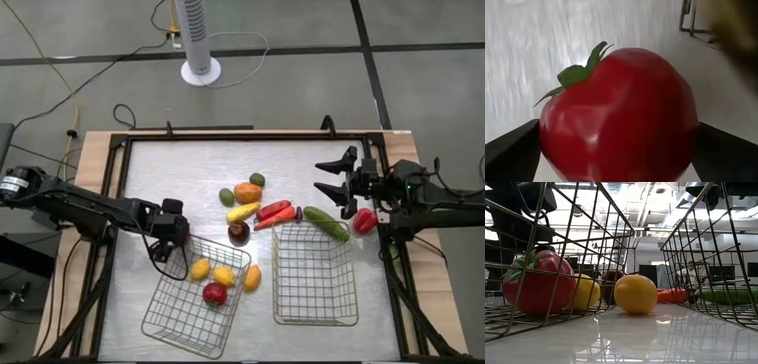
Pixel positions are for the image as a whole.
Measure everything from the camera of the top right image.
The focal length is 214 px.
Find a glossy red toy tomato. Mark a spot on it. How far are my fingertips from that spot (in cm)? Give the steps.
Where the fingertips would meet: at (613, 130), depth ≈ 11.0 cm
Glossy red toy tomato: at (619, 125), depth ≈ 7.3 cm
Ahead = object depth - fingertip depth = 7.3 - 11.0 = -3.7 cm
Right of the fingertips ≈ -0.1 cm
Down from the fingertips ≈ -0.8 cm
Total distance = √(ahead² + right² + down²) = √((-3.7)² + (-0.1)² + (-0.8)²) = 3.8 cm
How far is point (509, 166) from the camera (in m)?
0.073
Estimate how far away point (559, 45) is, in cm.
13.9
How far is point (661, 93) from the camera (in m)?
0.077
